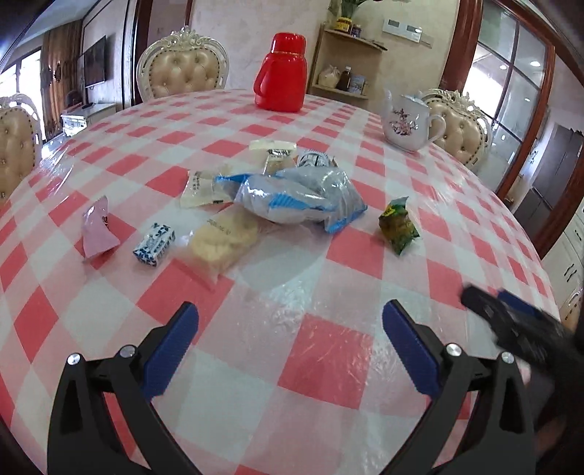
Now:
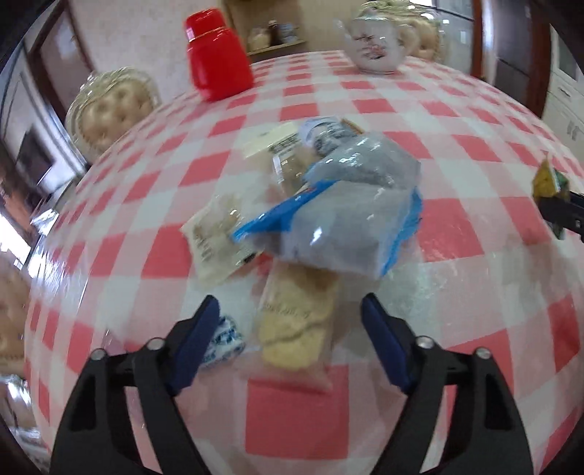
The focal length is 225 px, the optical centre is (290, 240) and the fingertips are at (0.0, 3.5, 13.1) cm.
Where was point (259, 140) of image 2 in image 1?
[266, 143]
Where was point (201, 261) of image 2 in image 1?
[188, 189]
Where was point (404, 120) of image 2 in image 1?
[385, 182]
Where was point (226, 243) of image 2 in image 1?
[210, 186]
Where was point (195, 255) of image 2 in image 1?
[187, 186]
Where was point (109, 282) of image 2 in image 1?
[118, 180]
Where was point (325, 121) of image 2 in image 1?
[319, 154]
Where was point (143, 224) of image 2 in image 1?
[164, 159]
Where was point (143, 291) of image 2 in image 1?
[140, 193]
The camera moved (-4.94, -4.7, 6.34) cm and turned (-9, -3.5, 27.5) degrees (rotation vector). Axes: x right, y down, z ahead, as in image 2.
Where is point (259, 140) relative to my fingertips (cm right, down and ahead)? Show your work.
Match in image 1: (266, 143)
Lens distortion: too large to triangulate
Depth ~ 17.2 cm
Right of the camera ~ -2.6 cm
Down from the camera ~ -8.3 cm
Offset = (right, down, depth) - fingertips = (-2.6, -8.3, 17.2) - (0.0, 3.5, 13.1) = (-2.6, -11.8, 4.1) cm
If I closed now, would that point be between the fingertips? no
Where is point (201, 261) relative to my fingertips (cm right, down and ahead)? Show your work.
Match in image 1: (188, 189)
Lens distortion: small
Without the rotation = (188, 189) rotated by (9, 3.5, -27.5) degrees = (181, 205)
Parallax in y = 205 - 261 = -56 px
Pixels from centre = 205 - 240 = -35 px
Depth = (focal length * move down - pixels from centre * move ahead) / parallax = (225 * (-4.7) - (-35) * 6.34) / (-56) = (-1057.5 - (-221.9)) / (-56) = -835.6 / (-56) = 14.9 cm
Right of the camera ~ -6.3 cm
Down from the camera ~ 1.5 cm
Offset = (right, down, depth) - fingertips = (-6.3, 1.5, 14.9) - (0.0, 3.5, 13.1) = (-6.3, -2.0, 1.8) cm
If I closed now, would that point be between the fingertips? no
